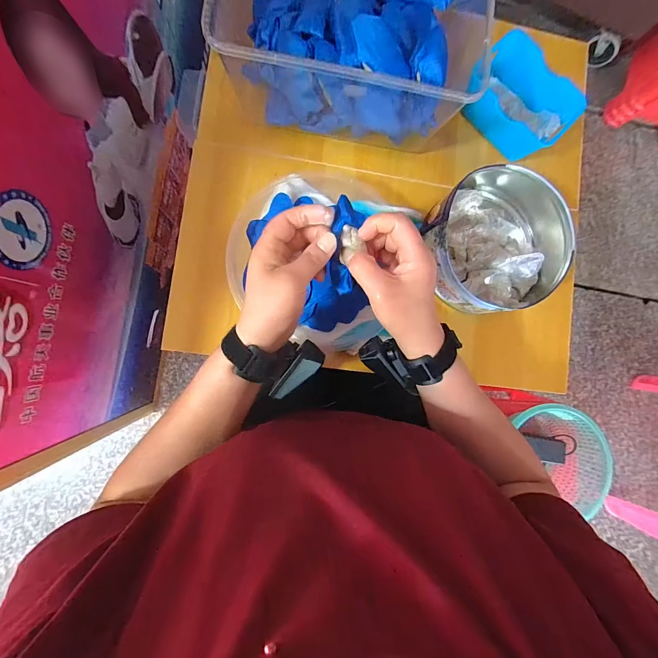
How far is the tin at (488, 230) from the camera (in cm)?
45.4
